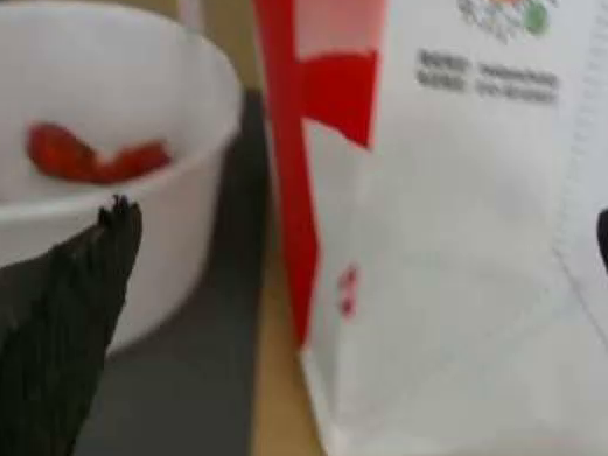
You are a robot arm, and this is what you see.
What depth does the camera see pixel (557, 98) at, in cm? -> It's about 22.0 cm away.
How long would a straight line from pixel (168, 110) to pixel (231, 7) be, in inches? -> ~13.3 in
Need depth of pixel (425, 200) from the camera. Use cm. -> That's 23.9 cm.
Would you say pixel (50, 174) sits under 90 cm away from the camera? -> Yes.
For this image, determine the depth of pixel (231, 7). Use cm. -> Somewhere near 74.1 cm.
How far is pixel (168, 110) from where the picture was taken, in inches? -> I'd estimate 17.3 in.
